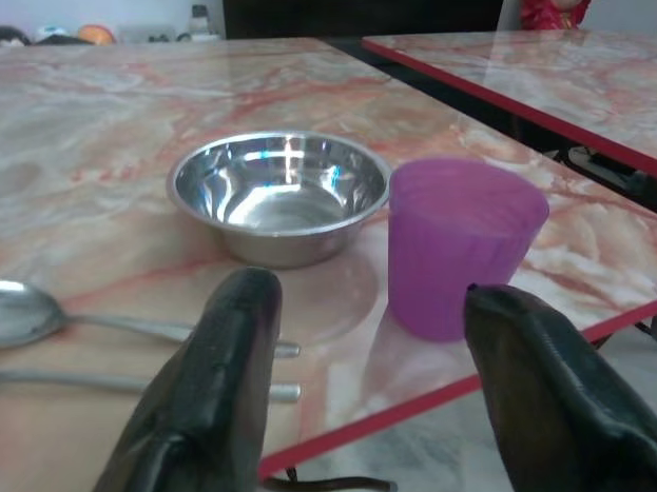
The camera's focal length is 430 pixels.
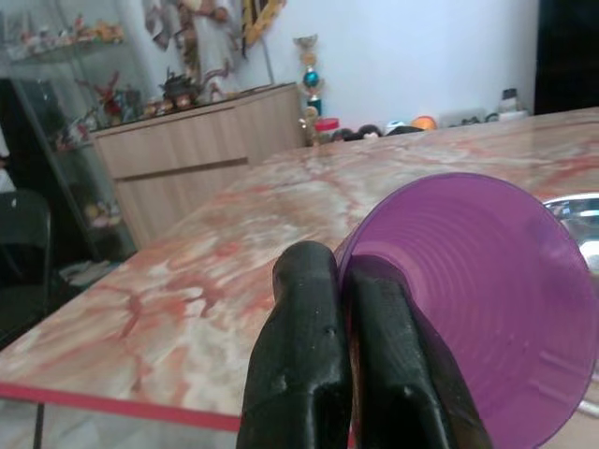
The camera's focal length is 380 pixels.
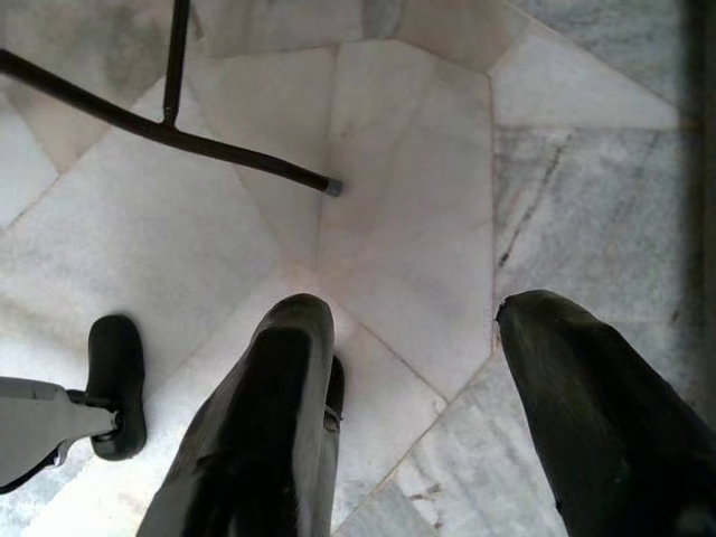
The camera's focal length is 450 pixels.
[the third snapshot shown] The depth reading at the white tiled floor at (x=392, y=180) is 25.8 inches.
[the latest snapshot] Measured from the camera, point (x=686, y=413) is 2.4 inches away.
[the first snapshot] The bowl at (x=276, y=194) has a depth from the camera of 13.0 inches.
